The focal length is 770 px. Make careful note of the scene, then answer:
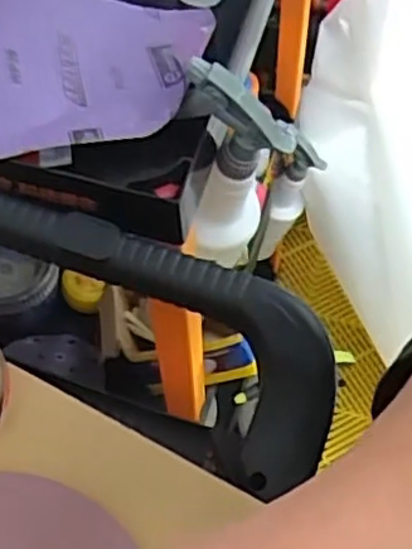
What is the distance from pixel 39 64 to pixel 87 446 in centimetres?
28.7

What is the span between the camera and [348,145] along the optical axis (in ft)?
3.78

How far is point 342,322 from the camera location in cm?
159.5

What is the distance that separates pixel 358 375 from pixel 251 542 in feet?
4.33

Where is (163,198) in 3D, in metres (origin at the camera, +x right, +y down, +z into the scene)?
(-0.029, -0.052, 0.547)

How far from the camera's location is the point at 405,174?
1443mm

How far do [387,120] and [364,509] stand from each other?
115.9 cm

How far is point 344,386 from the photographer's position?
1502 mm

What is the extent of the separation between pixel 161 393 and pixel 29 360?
16.6 centimetres

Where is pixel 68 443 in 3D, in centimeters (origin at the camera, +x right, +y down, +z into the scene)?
(-8.2, 10.2, 46.0)

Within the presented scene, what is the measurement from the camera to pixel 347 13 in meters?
1.12

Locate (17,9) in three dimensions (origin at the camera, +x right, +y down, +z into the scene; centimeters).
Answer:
(-13.3, -18.6, 57.0)

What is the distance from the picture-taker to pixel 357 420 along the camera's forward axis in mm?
1500

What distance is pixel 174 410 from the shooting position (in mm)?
906

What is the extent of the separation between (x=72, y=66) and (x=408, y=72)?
0.81 metres

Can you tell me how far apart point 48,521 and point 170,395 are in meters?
0.48

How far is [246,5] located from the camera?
2.388 feet

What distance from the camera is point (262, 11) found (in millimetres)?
748
